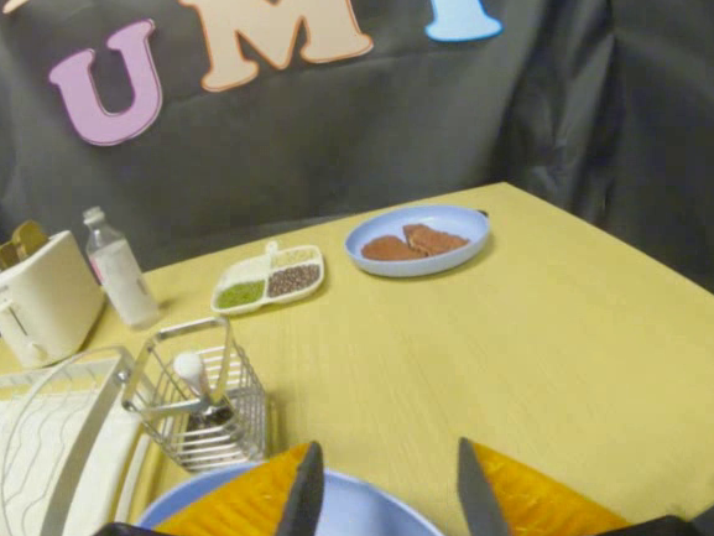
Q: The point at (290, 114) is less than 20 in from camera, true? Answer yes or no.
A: No.
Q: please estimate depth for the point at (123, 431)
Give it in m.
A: 0.305
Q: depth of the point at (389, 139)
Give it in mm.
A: 792
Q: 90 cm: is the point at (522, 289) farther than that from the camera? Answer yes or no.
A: No.
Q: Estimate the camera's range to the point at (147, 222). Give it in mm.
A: 843
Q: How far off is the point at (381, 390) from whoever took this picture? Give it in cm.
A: 33.5
